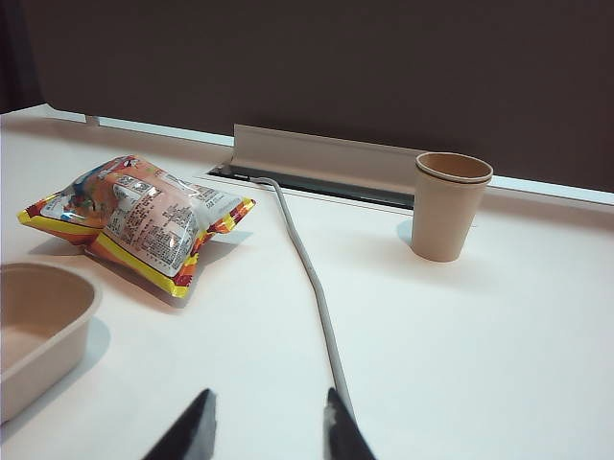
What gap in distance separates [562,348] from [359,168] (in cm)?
38.3

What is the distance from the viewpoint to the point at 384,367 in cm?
32.0

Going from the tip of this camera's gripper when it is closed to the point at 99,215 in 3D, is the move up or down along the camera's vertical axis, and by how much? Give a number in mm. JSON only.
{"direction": "up", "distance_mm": 50}

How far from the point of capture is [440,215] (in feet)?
1.420

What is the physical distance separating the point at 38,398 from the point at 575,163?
65.6cm

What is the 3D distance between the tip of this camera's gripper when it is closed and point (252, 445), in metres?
0.188

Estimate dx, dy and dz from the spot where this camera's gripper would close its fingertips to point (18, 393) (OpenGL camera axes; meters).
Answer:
(-0.158, -0.057, -0.152)

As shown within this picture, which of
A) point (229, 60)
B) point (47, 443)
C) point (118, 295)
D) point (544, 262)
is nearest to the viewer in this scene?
point (47, 443)

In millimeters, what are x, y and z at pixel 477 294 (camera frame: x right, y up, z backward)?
(155, -62, -411)

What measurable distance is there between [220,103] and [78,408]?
1.804ft

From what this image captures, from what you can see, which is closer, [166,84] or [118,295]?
[118,295]

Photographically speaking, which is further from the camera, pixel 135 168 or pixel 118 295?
pixel 135 168

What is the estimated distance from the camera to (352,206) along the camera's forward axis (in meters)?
0.574

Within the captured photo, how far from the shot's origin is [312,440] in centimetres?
26.4

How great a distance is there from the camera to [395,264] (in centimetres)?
45.2

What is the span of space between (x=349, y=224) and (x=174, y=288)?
23.7 cm

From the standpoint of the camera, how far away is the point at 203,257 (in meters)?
0.441

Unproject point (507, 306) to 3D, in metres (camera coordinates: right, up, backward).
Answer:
(0.176, -0.071, -0.398)

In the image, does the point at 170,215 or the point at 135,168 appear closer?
the point at 170,215

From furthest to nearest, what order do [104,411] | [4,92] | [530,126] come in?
[4,92] → [530,126] → [104,411]

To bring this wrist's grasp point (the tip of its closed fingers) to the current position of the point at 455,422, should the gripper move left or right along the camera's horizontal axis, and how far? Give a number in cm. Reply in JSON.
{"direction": "right", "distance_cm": 10.0}

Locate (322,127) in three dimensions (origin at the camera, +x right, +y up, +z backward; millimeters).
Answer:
(16, 159, -687)

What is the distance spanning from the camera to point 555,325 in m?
0.377

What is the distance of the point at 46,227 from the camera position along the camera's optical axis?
1.323 feet

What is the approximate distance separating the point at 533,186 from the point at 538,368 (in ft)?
1.282

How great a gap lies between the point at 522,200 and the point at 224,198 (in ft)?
1.418

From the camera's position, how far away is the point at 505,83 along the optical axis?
58.0cm
